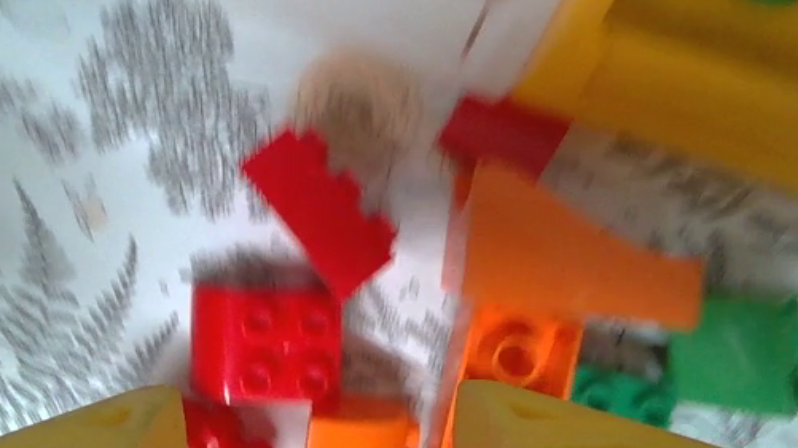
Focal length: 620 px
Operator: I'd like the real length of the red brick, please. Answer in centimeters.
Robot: It comes to about 4.7 centimetres.
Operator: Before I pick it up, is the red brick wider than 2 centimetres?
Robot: Yes.
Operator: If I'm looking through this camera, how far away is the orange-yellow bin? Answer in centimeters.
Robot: Around 15.9 centimetres.
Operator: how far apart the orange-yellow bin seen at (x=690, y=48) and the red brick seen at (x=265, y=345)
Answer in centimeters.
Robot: About 13.9 centimetres apart.
